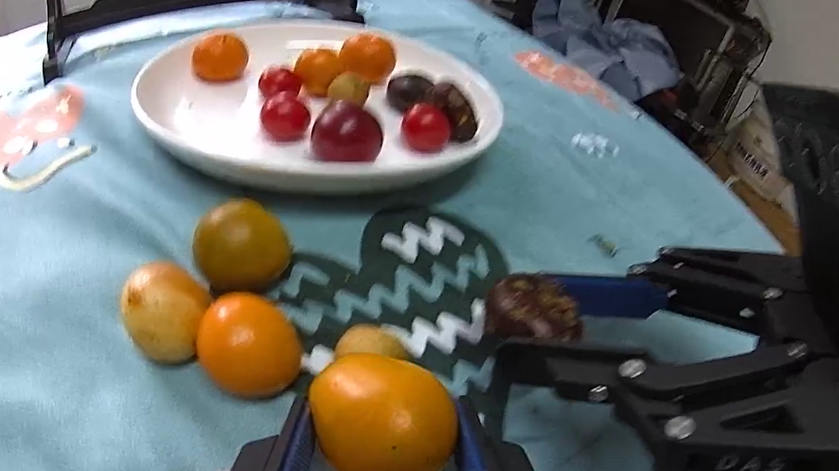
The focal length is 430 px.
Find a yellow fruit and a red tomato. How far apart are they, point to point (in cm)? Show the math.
Yellow fruit: at (386, 421), depth ≈ 10.0 cm
Red tomato: at (285, 116), depth ≈ 23.3 cm
Difference across the image ≈ 14.8 cm
Depth difference = 23.3 − 10.0 = 13.3 cm
Distance = √(difference across the image² + depth difference²) = √(14.8² + 13.3²) = 19.9 cm
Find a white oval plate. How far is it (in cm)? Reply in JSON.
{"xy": [208, 122], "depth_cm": 24.9}
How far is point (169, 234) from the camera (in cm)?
18.8
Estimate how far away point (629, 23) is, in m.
0.996
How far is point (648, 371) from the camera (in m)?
0.104
